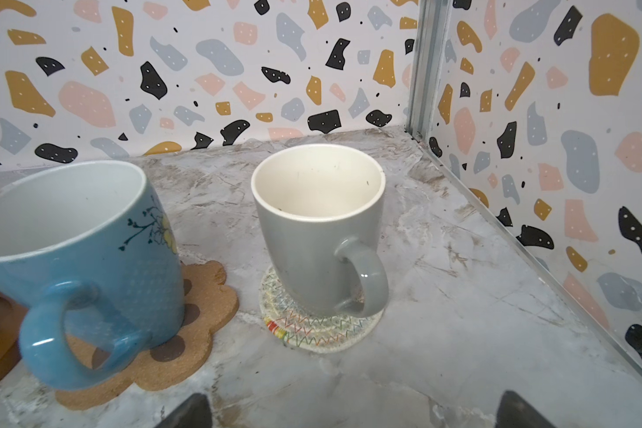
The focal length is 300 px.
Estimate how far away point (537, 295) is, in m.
0.254
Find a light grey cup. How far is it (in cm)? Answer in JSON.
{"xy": [317, 186], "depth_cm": 22.0}
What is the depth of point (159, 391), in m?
0.194
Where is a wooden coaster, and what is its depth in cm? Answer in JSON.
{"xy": [166, 365], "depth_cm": 20.0}
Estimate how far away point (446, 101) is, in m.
0.481
